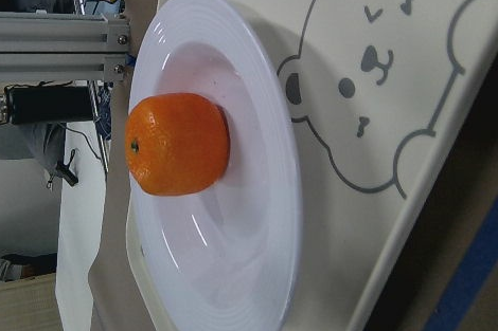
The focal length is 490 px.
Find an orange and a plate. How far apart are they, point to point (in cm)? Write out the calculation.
Orange: pixel (177, 139), depth ≈ 29.9 cm
Plate: pixel (221, 244), depth ≈ 33.1 cm
Gap in the image plane ≈ 8.0 cm
Depth gap = 33.1 - 29.9 = 3.2 cm
Total distance = sqrt(gap in the image plane^2 + depth gap^2) = sqrt(8.0^2 + 3.2^2) = 8.6 cm
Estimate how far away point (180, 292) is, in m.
0.347
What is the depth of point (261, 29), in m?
0.286
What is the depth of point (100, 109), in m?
0.837
